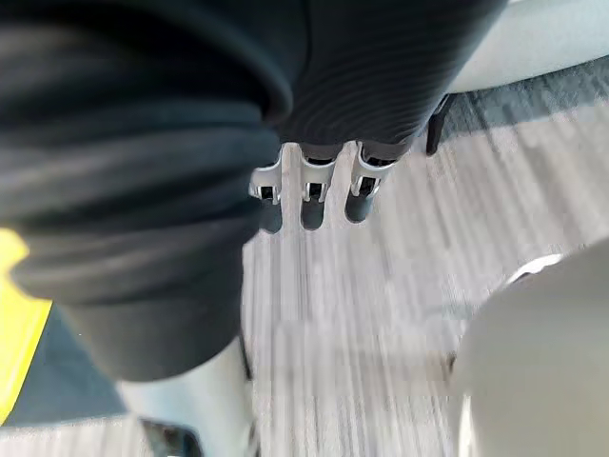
The point at column 216, row 74 closer than the point at column 315, row 131?
Answer: Yes
Camera distance of the point at column 475, row 401? A rough figure will do.
Answer: Roughly 0.20 meters
I'd like to know the distance between the point at column 216, row 74 and the point at column 426, row 181. A rough figure will do.
Answer: Roughly 0.67 meters
Does the gap between the lens and the point at column 426, row 181 exceed 0.8 meters?
Answer: No
Who's farther from the camera here, the point at column 387, row 338 or the point at column 335, row 87?
Answer: The point at column 387, row 338
